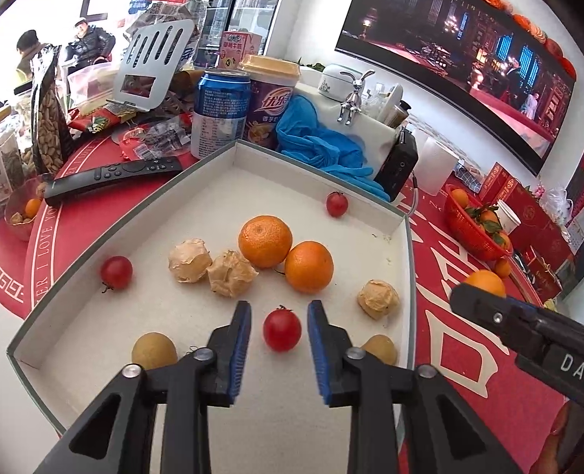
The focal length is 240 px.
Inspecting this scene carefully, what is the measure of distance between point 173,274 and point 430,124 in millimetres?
1938

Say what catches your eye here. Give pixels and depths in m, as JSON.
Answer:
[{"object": "blue can", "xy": [221, 112], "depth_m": 0.224}, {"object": "cherry tomato", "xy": [281, 329], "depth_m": 0.116}, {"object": "purple cup", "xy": [271, 101], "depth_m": 0.260}, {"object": "remote", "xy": [111, 175], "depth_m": 0.184}, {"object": "blue cloth", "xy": [319, 147], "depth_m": 0.278}, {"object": "grey-walled tray", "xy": [134, 223], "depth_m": 0.143}]

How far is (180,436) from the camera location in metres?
0.037

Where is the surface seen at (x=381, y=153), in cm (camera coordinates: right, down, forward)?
(11.8, -11.0, 29.0)

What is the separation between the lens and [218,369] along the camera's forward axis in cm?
6.6

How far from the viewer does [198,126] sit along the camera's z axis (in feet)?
0.770

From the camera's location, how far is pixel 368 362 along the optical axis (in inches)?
2.50

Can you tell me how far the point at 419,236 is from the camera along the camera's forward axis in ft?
0.957

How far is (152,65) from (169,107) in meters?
0.076

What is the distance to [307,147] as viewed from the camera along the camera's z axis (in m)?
0.286

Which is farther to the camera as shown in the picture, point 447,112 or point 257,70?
point 447,112

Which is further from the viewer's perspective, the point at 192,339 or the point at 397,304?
the point at 397,304

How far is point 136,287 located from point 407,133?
1.442ft

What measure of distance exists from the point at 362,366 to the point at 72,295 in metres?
0.158

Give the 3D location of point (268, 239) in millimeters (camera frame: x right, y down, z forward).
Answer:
(-15, 1, 158)

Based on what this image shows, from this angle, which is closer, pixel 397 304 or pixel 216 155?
pixel 397 304

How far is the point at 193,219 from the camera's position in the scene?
0.629 ft

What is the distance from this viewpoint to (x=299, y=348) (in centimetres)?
14.0
